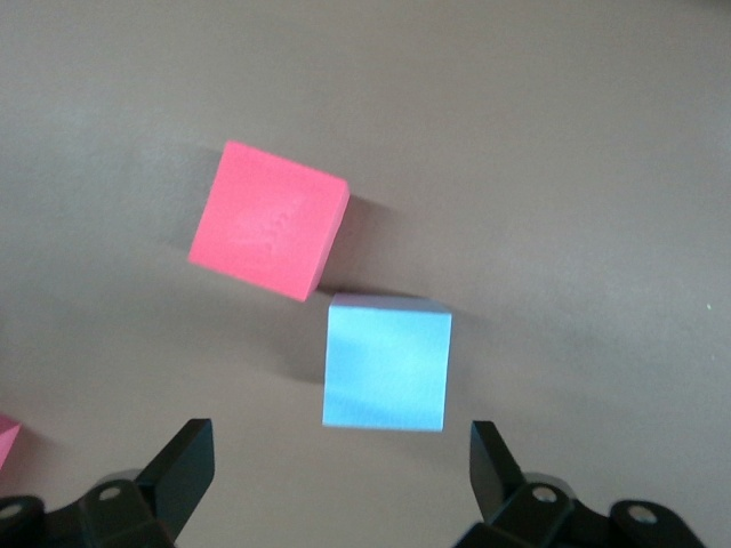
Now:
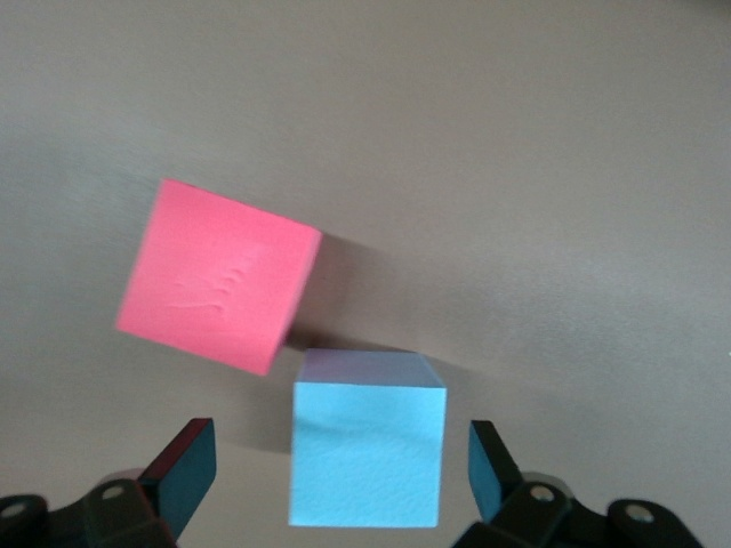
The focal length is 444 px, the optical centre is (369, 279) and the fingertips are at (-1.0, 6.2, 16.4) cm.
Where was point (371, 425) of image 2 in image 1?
[390, 344]
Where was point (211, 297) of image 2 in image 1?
[263, 236]
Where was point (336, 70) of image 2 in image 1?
[363, 56]
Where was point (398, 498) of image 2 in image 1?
[411, 404]
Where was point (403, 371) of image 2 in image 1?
[418, 305]
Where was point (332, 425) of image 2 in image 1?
[358, 342]
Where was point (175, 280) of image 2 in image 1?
[235, 221]
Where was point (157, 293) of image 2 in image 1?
[221, 232]
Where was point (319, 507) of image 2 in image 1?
[346, 410]
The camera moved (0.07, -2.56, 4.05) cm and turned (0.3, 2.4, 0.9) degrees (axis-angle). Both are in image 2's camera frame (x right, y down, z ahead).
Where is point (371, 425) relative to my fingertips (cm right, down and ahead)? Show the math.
Same point in image 1: (390, 344)
Lens distortion: small
With the camera's turn undone = (390, 344) rotated by (-0.3, -2.4, -0.9) degrees = (372, 346)
Shift in y = 346 - 425 = -79 px
Pixels from centre = 346 - 279 = 67 px
Depth = (focal length * move down - pixels from centre * move ahead) / shift = (444 * (-2.56) - 67 * 4.05) / (-79) = (-1136.64 - 271.35) / (-79) = -1407.99 / (-79) = 17.8 cm
Right of the camera = (x - centre x) * depth / focal length = (371 - 369) * 17.8 / 444 = 0.1 cm
Down from the camera = (y - centre y) * depth / focal length = (425 - 279) * 17.8 / 444 = 5.9 cm
From the fingertips = (right, down, depth) - fingertips = (0.1, 5.9, 17.8) - (-1.0, 6.2, 16.4) = (1.1, -0.3, 1.4) cm
Between the fingers? maybe
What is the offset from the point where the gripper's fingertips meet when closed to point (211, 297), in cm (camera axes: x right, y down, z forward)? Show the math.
Same point in image 1: (263, 236)
Lens distortion: small
With the camera's turn undone = (263, 236) rotated by (-0.3, -2.4, -0.9) degrees = (243, 240)
Shift in y = 240 - 297 = -57 px
Pixels from centre = 240 - 279 = -39 px
Depth = (focal length * move down - pixels from centre * move ahead) / shift = (444 * (-2.56) - (-39) * 4.05) / (-57) = (-1136.64 - (-157.95)) / (-57) = -978.69 / (-57) = 17.2 cm
Right of the camera = (x - centre x) * depth / focal length = (211 - 369) * 17.2 / 444 = -6.1 cm
Down from the camera = (y - centre y) * depth / focal length = (297 - 279) * 17.2 / 444 = 0.7 cm
From the fingertips = (right, down, depth) - fingertips = (-6.1, 0.7, 17.2) - (-1.0, 6.2, 16.4) = (-5.1, -5.5, 0.8) cm
Between the fingers? no
